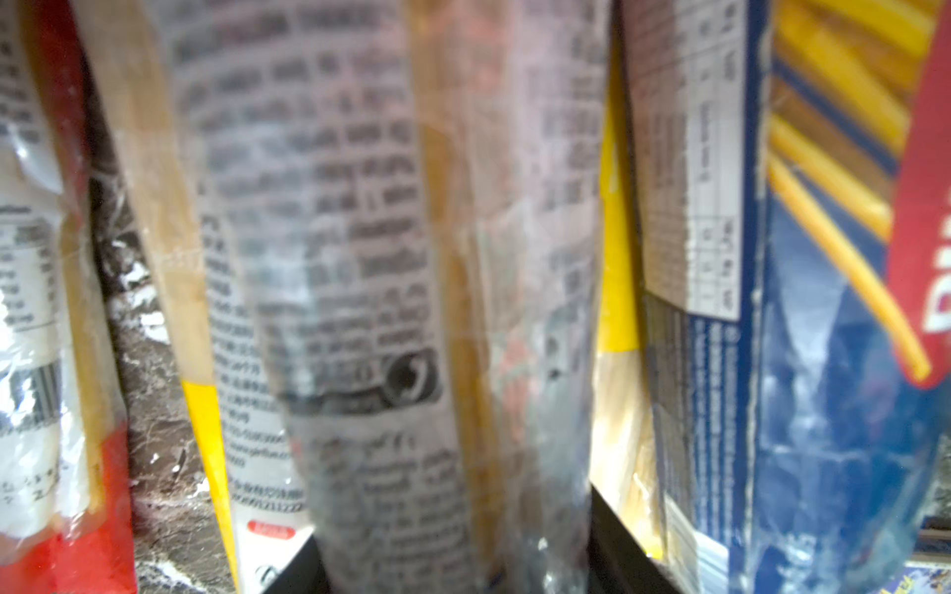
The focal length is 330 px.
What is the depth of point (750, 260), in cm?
6.3
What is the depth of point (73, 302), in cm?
10.5
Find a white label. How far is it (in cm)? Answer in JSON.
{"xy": [685, 35], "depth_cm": 5.9}
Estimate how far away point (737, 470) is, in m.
0.081
